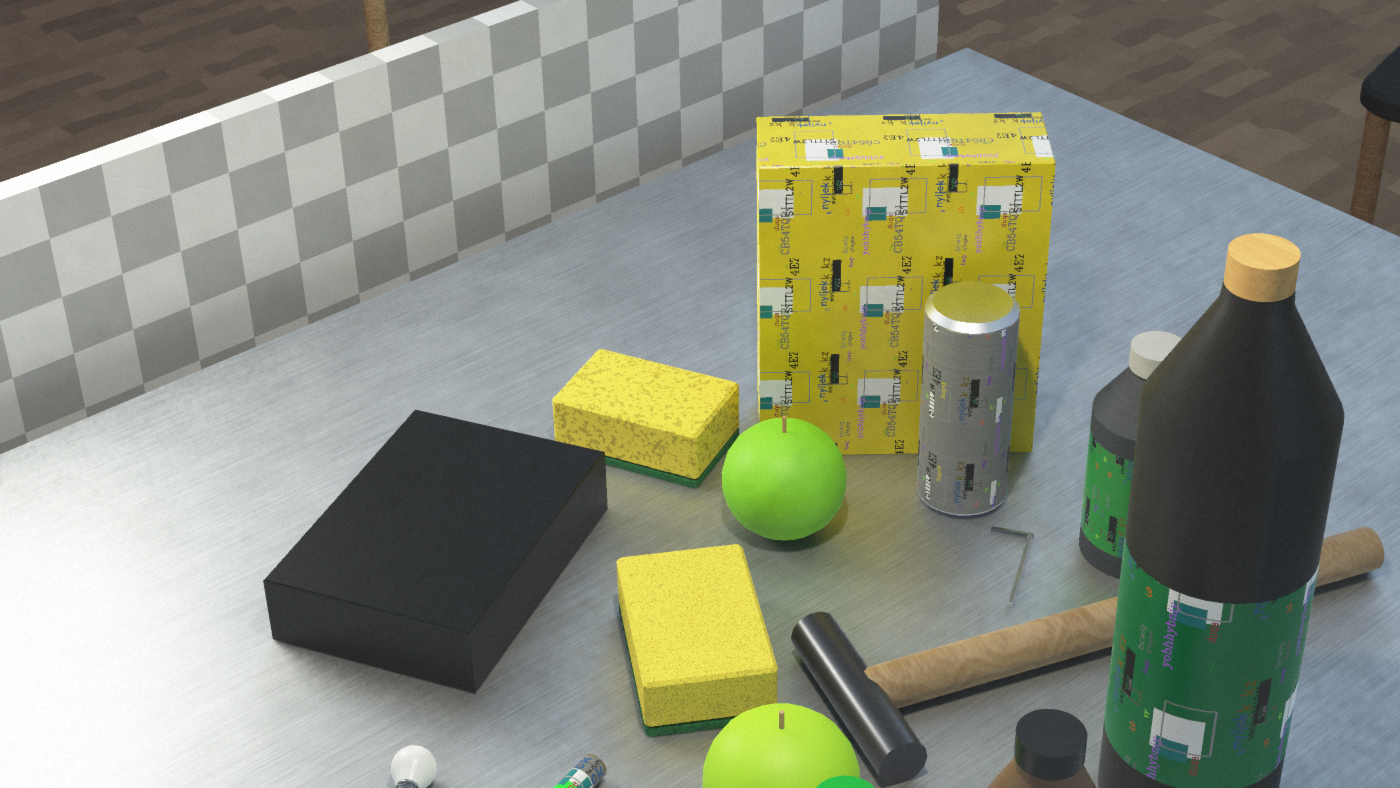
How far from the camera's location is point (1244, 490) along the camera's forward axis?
949mm

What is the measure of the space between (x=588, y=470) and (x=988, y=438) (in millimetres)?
229

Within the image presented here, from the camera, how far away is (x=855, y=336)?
1.30m

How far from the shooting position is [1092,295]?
58.86 inches

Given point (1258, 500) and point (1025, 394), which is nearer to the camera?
point (1258, 500)

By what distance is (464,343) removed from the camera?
1460 millimetres

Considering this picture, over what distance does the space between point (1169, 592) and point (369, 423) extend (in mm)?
576

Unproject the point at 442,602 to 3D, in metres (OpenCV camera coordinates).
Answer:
(-0.136, 0.110, 1.171)

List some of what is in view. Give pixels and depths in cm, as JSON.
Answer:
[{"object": "battery", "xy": [584, 773], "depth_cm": 110.4}, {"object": "sponge", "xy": [695, 638], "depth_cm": 115.3}]

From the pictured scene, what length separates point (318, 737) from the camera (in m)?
1.15

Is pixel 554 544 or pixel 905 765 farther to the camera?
pixel 554 544

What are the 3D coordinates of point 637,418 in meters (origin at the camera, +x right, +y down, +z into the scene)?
(-0.037, 0.015, 1.315)

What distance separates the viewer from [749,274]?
1.53 meters

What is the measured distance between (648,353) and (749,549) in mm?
217

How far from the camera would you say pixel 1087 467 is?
123.6 cm

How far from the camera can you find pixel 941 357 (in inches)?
48.64

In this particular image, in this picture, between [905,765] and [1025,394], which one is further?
[1025,394]

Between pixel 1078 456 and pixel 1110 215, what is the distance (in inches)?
11.84
